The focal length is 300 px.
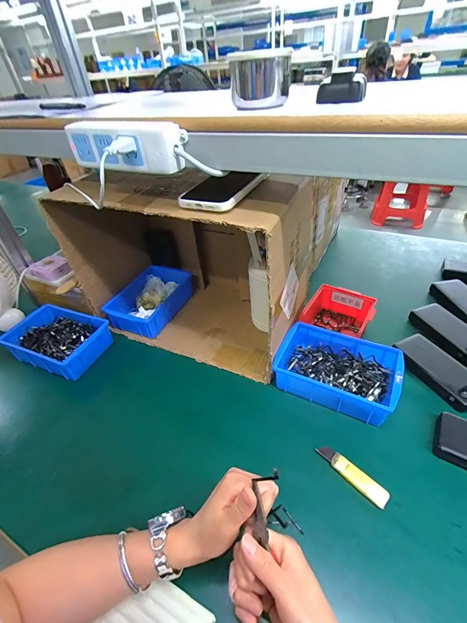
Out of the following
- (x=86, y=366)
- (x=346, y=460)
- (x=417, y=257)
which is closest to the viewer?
(x=346, y=460)

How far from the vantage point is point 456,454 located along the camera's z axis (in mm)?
439

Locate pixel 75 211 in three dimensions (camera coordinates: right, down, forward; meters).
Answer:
(-0.297, -0.187, 0.560)

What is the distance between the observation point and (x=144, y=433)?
0.536 meters

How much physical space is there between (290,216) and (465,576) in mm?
488

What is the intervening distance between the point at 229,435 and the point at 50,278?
58.9cm

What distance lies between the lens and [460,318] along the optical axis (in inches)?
25.82

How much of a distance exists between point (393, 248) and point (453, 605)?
835 millimetres

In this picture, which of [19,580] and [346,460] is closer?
[19,580]

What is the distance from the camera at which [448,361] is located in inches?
21.76

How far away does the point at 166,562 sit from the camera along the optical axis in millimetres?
320

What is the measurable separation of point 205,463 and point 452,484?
357mm

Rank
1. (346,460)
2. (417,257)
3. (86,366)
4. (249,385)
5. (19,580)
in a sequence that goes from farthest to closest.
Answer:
1. (417,257)
2. (86,366)
3. (249,385)
4. (346,460)
5. (19,580)

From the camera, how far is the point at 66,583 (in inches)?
12.61

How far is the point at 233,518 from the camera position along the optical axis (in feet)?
0.975

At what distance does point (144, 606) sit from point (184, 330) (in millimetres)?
464

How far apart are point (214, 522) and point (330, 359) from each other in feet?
1.180

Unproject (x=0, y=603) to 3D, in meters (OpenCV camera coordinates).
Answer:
(-0.241, 0.303, 0.310)

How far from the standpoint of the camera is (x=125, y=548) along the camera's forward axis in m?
0.342

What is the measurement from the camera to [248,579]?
28.4 centimetres

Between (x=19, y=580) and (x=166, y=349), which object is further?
(x=166, y=349)

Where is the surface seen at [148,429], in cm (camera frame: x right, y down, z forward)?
(-15.3, 21.4, 54.0)

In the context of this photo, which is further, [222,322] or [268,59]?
[222,322]
